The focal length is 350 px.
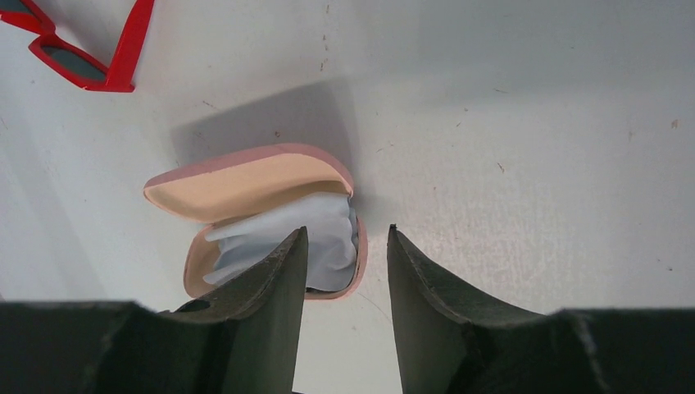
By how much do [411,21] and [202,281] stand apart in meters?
0.23

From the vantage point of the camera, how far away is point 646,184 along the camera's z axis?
0.568ft

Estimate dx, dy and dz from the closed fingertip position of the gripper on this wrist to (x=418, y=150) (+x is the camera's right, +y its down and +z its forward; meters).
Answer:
(0.042, -0.045, 0.061)

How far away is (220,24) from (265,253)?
6.32 inches

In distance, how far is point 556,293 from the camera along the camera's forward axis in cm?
21.0

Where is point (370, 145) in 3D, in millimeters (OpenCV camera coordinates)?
(13, -32, 221)

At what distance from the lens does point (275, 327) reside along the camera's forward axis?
3.23 inches

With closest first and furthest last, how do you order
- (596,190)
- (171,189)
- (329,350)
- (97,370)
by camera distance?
(97,370) → (596,190) → (171,189) → (329,350)

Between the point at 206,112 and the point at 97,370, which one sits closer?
the point at 97,370

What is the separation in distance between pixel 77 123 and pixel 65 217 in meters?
0.13

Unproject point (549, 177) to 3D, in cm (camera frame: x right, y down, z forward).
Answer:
(10.7, -1.0, 18.9)

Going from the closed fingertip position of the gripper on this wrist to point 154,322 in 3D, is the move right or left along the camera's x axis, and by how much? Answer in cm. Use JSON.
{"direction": "left", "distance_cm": 2.0}

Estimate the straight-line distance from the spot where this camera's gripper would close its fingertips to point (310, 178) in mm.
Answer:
85

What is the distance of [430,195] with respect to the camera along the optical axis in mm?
218

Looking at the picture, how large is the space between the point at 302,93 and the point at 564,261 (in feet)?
0.61

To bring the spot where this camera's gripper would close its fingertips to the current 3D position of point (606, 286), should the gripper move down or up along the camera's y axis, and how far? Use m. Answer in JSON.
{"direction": "down", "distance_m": 0.033}

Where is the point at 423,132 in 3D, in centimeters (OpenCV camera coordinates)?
(4.2, -3.7, 20.6)

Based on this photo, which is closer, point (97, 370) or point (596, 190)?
point (97, 370)

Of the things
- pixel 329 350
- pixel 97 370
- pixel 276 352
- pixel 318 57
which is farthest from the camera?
pixel 329 350

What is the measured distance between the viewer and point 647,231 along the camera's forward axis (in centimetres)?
18.0

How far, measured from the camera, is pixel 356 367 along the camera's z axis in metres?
0.30

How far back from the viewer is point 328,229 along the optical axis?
0.23 metres

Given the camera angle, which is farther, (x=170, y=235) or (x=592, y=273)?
(x=170, y=235)

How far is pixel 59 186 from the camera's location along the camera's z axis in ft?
1.22

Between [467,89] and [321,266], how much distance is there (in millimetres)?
136

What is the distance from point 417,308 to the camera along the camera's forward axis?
83 millimetres

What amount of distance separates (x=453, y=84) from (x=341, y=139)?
75mm
